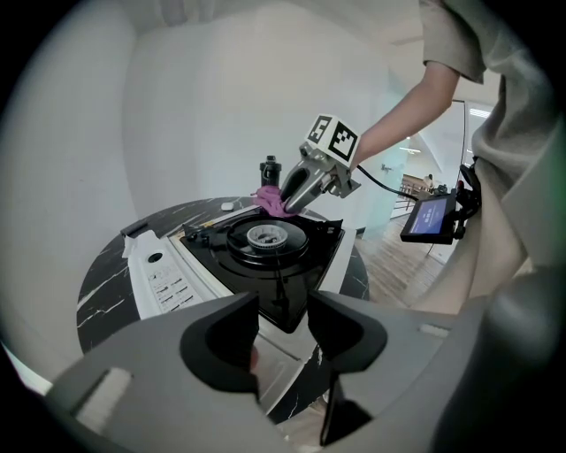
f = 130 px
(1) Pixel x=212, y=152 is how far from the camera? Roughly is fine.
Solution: 76 cm
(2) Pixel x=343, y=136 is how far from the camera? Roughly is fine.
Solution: 18 cm
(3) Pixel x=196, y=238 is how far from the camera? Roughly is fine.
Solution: 20 cm
